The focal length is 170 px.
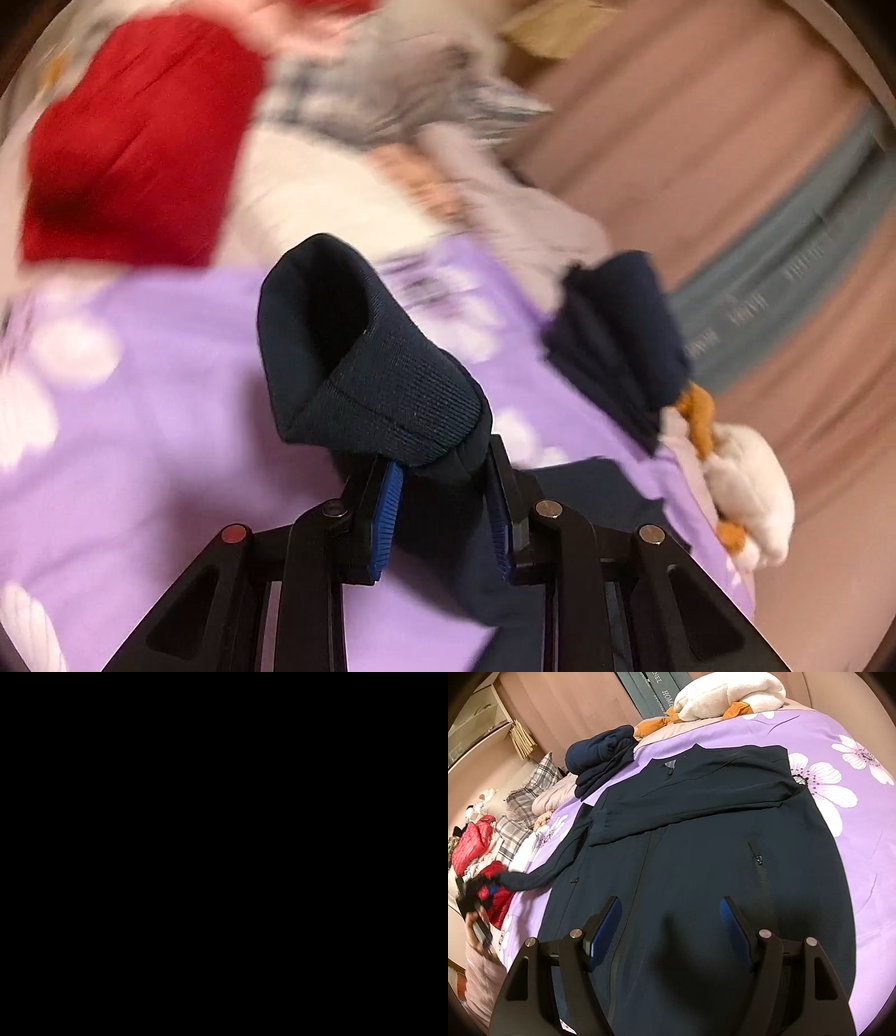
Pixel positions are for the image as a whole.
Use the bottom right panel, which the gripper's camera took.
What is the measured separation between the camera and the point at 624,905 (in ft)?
0.70

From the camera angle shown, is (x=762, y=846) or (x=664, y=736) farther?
(x=664, y=736)

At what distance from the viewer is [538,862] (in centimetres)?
49.5

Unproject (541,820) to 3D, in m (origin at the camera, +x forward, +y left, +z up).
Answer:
(0.762, 0.768, 0.197)

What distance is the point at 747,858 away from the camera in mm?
180

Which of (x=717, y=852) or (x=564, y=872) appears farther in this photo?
(x=564, y=872)

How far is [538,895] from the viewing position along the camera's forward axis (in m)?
0.36

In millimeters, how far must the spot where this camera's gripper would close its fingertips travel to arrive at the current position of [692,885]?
64

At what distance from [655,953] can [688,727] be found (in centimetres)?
66.4

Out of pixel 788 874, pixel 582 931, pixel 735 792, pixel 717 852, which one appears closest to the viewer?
pixel 582 931

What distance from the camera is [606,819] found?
1.240ft

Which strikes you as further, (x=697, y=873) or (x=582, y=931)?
(x=697, y=873)

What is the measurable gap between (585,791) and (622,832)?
455 mm

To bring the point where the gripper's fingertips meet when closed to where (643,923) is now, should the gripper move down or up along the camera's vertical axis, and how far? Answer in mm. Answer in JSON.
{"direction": "down", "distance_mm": 44}

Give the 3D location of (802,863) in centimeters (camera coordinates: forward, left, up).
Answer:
(14.6, -14.1, -1.0)

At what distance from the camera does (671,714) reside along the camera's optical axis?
63.3 cm

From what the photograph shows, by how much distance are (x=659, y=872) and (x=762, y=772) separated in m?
0.25

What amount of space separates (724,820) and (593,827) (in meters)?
0.31

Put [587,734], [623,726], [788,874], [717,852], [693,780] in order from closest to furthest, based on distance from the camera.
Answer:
[788,874] < [717,852] < [693,780] < [623,726] < [587,734]

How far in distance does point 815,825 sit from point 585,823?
0.48m

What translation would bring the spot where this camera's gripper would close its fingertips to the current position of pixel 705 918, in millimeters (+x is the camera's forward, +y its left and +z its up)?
(31, -31, -28)

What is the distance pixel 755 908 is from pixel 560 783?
3.766ft

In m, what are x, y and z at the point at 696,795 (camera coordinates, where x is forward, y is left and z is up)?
(0.295, -0.042, 0.106)

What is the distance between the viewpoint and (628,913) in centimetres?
20.4

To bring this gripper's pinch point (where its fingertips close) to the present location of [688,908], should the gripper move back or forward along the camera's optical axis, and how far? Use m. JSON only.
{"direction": "forward", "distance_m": 0.046}

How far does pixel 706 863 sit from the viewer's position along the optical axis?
201 millimetres

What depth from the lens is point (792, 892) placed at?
136 millimetres
